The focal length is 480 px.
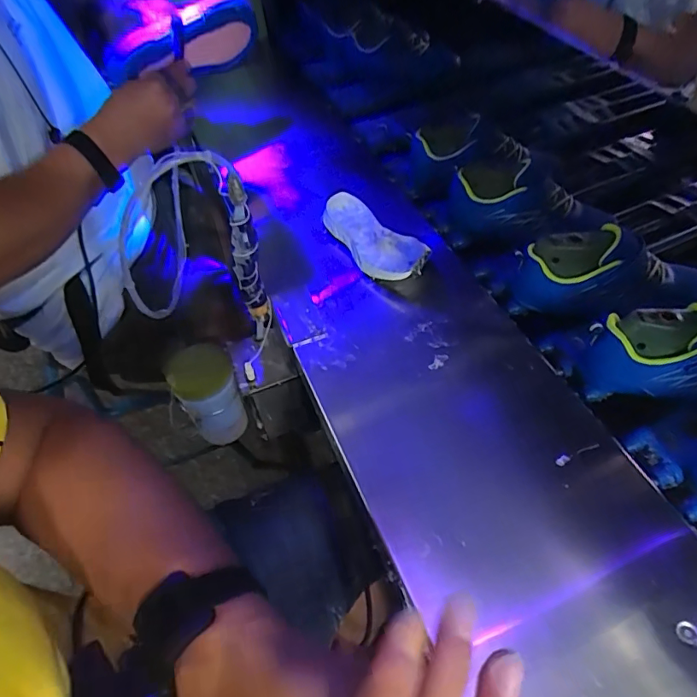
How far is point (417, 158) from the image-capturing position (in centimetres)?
70.4

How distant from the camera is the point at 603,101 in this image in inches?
32.37

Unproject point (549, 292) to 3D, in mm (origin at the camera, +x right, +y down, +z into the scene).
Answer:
(233, -65, 553)

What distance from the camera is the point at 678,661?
347 mm

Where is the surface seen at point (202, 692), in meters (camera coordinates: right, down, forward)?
(-0.069, 0.161, 0.224)

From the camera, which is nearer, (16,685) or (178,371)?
(16,685)

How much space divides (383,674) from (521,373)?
1.290ft

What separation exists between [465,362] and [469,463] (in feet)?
0.407

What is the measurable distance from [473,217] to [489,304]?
0.486 ft

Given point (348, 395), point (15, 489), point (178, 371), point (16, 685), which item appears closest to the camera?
point (16, 685)

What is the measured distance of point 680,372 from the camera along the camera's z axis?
46.3cm

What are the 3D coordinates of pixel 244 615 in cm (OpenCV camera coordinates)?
(-5.1, 13.0, 23.3)

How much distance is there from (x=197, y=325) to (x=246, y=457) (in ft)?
1.691

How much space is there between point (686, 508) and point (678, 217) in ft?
1.346

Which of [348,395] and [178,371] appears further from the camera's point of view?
[178,371]

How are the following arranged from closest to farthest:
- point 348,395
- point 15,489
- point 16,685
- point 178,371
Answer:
point 16,685 → point 15,489 → point 348,395 → point 178,371

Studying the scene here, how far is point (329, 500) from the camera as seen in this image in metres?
0.540

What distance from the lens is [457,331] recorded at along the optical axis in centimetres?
53.2

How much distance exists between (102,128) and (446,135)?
451mm

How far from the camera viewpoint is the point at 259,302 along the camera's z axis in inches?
21.69

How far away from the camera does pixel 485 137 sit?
664mm

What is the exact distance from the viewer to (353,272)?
592 millimetres
